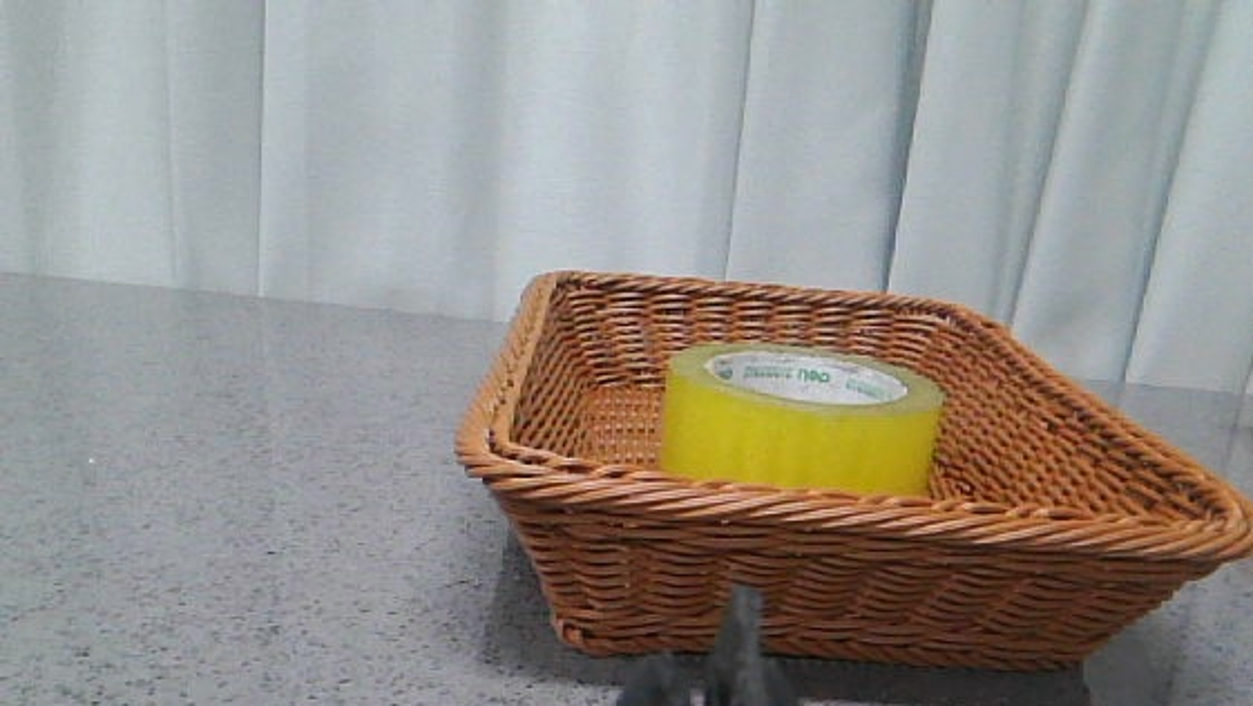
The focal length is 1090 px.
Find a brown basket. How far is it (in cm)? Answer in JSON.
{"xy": [894, 559], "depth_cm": 30.8}
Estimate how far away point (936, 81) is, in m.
0.724
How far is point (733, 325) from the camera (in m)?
0.605
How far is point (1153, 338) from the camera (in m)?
0.809
